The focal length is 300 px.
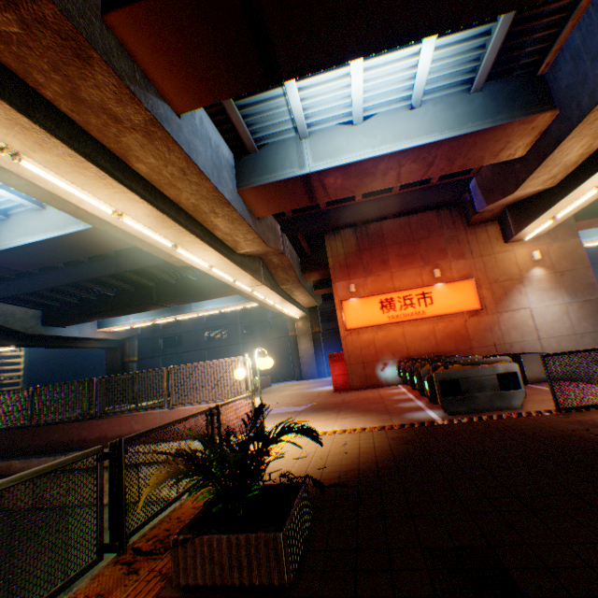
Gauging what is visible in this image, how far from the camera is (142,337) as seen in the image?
46500 mm

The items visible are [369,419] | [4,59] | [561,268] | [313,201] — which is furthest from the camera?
[561,268]

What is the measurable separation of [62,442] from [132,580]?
9035mm

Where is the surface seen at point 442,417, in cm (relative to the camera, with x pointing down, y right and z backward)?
(290, 352, -733)

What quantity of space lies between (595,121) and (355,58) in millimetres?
6762

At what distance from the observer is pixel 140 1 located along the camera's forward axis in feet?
15.6

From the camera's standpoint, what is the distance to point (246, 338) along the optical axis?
43719 mm

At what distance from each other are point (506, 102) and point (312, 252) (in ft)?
44.3

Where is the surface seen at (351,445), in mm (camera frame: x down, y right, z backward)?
(2974, 1074, -6082)

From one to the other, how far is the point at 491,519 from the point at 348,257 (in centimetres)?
1454

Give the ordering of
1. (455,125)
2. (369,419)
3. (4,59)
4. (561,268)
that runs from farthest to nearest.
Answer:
(561,268)
(455,125)
(369,419)
(4,59)

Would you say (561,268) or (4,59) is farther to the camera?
(561,268)

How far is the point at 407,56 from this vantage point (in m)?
7.93

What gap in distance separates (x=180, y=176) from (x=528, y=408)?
33.4 ft

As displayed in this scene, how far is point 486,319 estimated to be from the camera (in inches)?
582

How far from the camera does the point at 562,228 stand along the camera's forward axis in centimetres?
1480

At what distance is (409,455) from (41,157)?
8.61 meters

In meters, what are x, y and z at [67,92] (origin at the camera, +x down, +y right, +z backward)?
(-3.55, -3.98, -5.15)

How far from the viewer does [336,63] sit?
616cm

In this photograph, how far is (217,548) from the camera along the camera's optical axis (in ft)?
8.25

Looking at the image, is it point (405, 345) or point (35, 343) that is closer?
point (405, 345)

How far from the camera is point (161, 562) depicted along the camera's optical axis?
3029 millimetres

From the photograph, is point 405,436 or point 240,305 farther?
point 240,305
